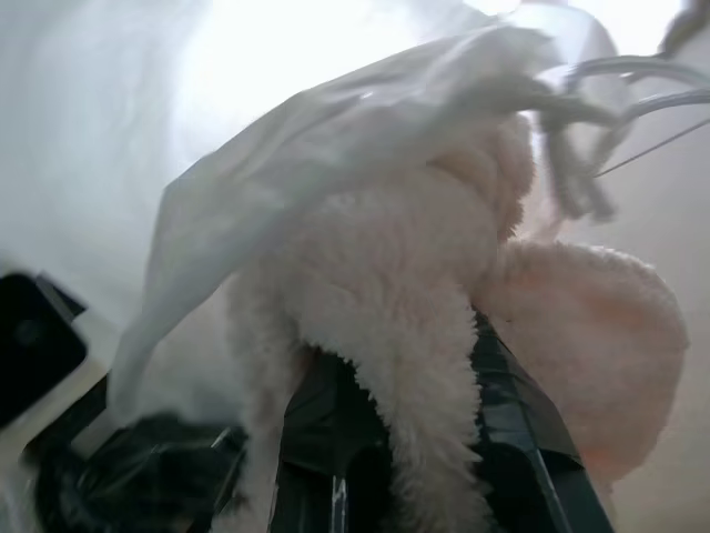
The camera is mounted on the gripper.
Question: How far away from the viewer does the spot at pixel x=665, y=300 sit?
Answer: 10 centimetres

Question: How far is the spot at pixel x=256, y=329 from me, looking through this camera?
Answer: 8 centimetres

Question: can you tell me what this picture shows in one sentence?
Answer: a close-up of a fluffy pale pink item, partly covered by a thin white plastic-like sheet, with black gripper fingers at the bottom and some dark objects off to the left.

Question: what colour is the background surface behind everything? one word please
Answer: white

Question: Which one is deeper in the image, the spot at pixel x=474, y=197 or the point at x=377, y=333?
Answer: the spot at pixel x=474, y=197

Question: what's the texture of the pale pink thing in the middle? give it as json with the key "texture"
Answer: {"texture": "fluffy"}

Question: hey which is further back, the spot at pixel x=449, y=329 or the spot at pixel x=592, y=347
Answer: the spot at pixel x=592, y=347

